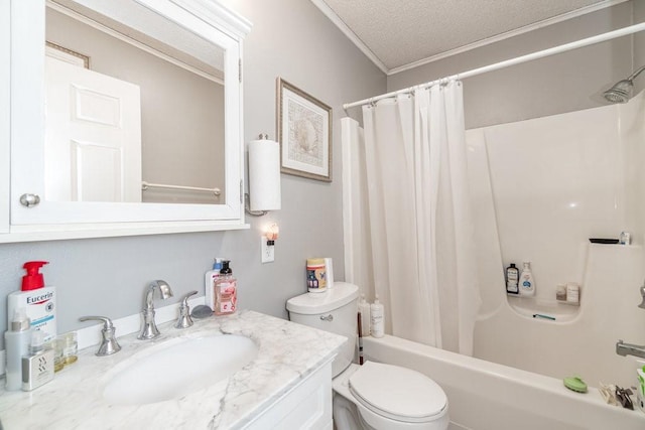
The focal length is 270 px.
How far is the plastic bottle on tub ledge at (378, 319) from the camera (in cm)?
154.3
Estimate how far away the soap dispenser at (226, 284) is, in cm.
96.8
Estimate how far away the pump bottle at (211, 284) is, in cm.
98.1
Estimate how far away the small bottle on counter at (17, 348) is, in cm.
54.6
